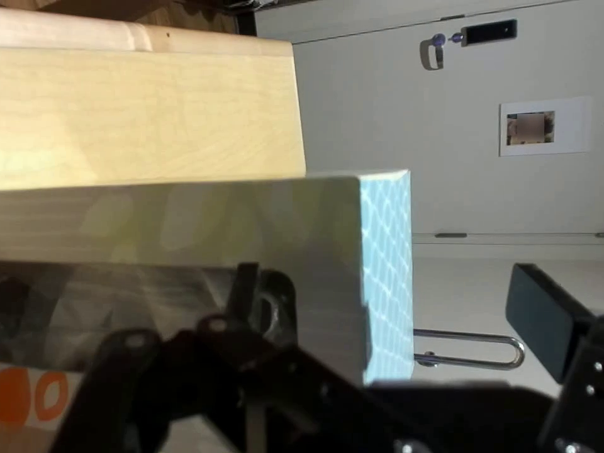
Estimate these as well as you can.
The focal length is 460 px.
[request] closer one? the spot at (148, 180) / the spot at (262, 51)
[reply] That's the spot at (148, 180).
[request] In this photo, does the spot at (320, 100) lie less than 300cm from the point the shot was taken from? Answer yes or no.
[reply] Yes.
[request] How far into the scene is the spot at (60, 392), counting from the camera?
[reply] I'd say 22.1cm.
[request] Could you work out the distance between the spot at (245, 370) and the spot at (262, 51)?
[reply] The distance is about 58.8cm.
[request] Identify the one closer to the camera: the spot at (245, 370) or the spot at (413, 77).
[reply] Closer: the spot at (245, 370)
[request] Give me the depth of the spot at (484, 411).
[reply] About 9.0cm.
